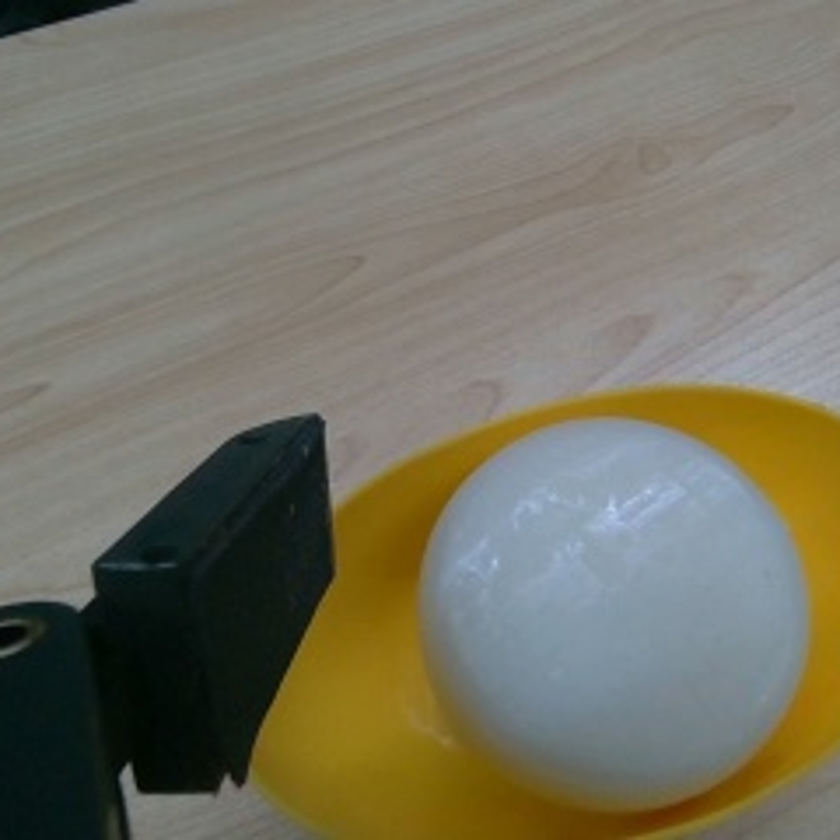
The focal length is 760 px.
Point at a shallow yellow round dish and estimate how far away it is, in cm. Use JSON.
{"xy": [365, 768], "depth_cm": 12.9}
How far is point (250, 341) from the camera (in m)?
0.223
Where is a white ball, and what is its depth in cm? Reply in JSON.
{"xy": [614, 589], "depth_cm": 11.8}
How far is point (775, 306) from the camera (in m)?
0.227
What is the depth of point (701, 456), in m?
0.132
